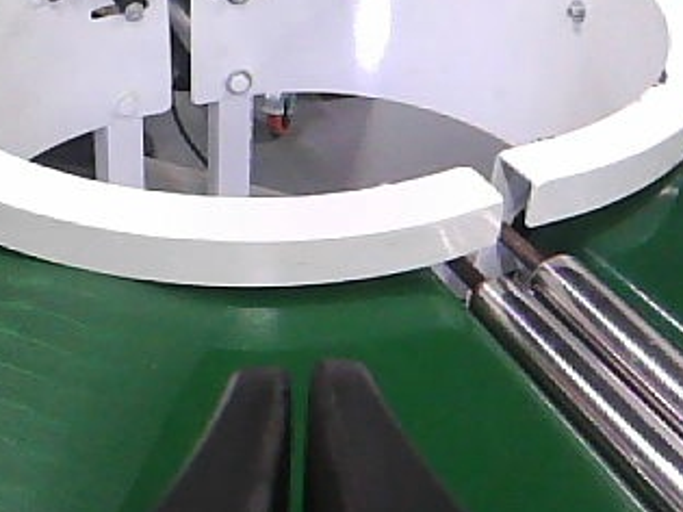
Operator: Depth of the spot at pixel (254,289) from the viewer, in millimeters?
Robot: 584
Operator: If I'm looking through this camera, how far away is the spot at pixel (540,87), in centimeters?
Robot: 100
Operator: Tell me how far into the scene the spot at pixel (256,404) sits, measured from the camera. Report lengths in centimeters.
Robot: 11
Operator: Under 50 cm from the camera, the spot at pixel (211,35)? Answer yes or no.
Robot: No.
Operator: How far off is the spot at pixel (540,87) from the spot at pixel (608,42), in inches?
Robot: 4
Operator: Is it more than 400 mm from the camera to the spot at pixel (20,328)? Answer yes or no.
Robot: Yes.
